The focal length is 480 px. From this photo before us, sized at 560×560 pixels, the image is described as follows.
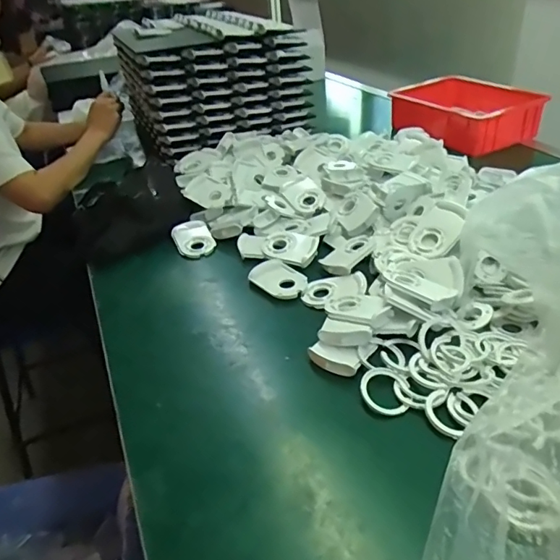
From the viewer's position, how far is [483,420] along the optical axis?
14.78 inches

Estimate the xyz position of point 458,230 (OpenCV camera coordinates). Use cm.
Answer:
(22.9, -6.4, 62.0)

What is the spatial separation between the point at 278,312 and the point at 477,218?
0.273 metres

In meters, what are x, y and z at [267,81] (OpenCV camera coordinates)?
(-0.029, -0.459, 1.117)

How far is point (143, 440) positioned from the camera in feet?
1.531

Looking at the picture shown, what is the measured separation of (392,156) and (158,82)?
1.762 feet

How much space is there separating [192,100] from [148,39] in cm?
23.6

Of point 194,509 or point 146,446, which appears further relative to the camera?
point 146,446

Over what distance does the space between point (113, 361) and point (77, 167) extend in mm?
663

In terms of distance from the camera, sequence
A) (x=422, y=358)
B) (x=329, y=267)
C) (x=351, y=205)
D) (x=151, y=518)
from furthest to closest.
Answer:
1. (x=351, y=205)
2. (x=329, y=267)
3. (x=422, y=358)
4. (x=151, y=518)

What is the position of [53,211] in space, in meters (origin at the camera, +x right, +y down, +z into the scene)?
(-0.516, -0.156, 1.101)

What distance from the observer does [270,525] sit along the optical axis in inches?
15.19

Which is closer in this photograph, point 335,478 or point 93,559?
point 335,478

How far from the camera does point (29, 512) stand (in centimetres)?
113.5

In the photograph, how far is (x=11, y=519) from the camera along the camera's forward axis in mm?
1122

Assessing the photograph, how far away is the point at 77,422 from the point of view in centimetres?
150.5

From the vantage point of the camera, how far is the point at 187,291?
2.268 feet

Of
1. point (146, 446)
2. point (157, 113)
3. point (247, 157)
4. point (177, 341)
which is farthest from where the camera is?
point (157, 113)

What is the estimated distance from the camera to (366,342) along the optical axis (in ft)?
1.725

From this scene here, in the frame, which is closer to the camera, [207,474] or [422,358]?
[207,474]

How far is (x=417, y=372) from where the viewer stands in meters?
0.506

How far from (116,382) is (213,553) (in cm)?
24.1

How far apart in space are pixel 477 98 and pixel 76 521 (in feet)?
4.939
